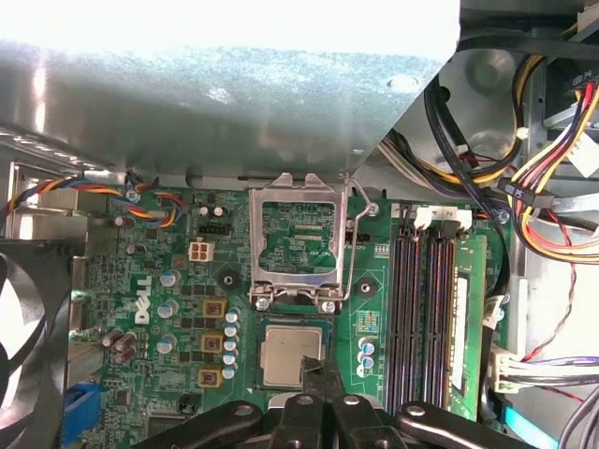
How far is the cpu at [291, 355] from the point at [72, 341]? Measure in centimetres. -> 11.8 centimetres.
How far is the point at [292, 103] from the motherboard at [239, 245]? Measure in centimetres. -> 12.4 centimetres.
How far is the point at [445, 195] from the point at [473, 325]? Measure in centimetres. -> 7.0 centimetres.
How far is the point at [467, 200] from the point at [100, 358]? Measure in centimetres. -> 22.1 centimetres.
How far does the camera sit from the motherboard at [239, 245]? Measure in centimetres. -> 20.7 centimetres.
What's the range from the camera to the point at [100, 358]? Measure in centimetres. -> 20.0 centimetres.
